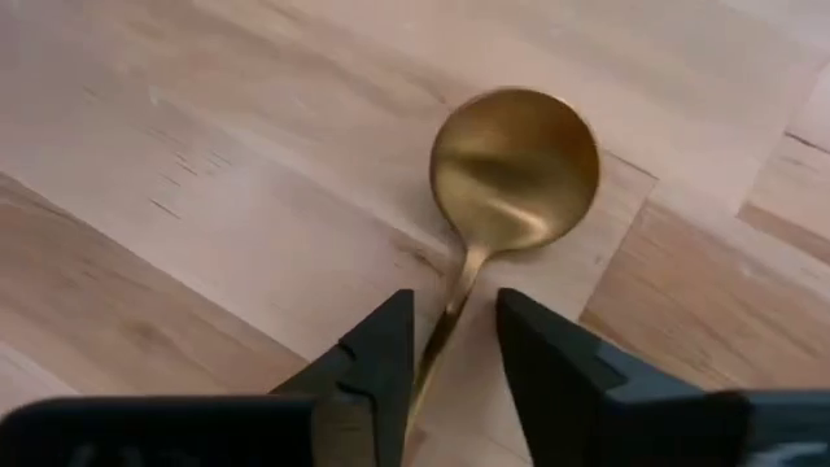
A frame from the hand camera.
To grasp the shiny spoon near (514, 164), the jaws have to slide right.
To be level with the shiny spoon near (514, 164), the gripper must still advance 0.6 cm.
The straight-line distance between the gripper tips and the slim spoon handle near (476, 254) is 1.4 cm.
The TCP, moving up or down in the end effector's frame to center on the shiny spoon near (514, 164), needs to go 3.5 cm up.
